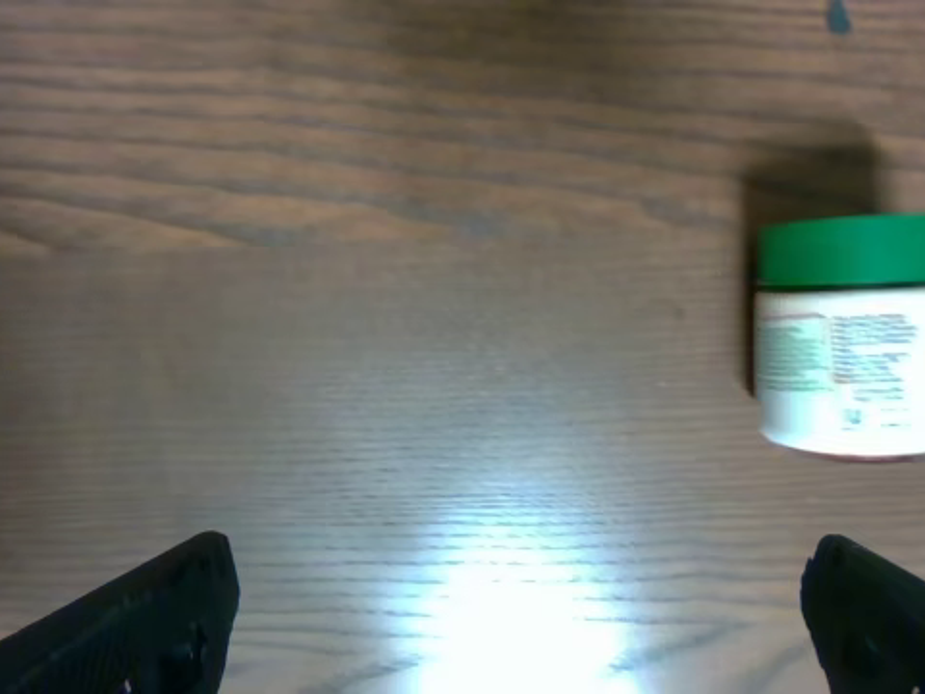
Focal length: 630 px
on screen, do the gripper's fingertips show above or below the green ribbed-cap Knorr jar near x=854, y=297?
below
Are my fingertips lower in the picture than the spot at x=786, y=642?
no
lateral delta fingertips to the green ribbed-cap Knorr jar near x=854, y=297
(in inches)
right: 4.4 inches
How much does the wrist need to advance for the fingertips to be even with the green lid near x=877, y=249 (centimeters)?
12.4 centimeters
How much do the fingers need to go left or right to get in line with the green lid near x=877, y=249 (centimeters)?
right: 11.8 centimeters
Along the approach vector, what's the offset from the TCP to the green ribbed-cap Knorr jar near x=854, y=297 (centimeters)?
11.9 centimeters
